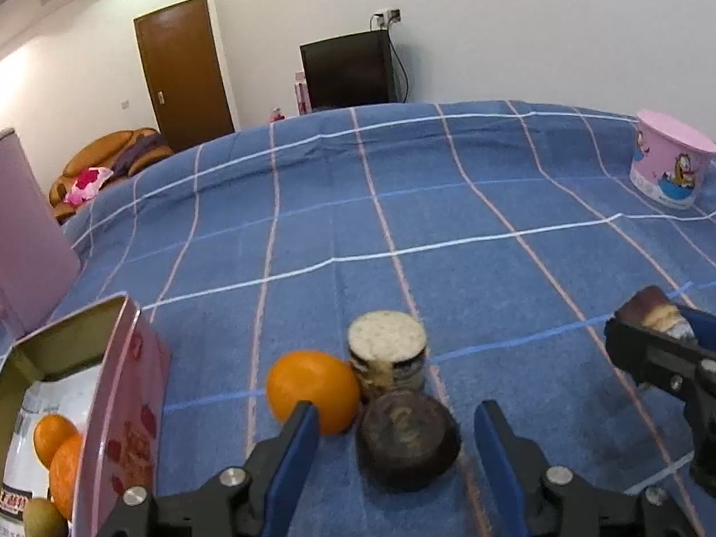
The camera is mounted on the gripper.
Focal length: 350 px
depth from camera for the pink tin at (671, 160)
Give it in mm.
240 millimeters

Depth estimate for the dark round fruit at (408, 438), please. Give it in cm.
12 centimeters

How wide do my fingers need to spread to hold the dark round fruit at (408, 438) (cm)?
4 centimeters

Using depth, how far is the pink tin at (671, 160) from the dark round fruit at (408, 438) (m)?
0.36 meters

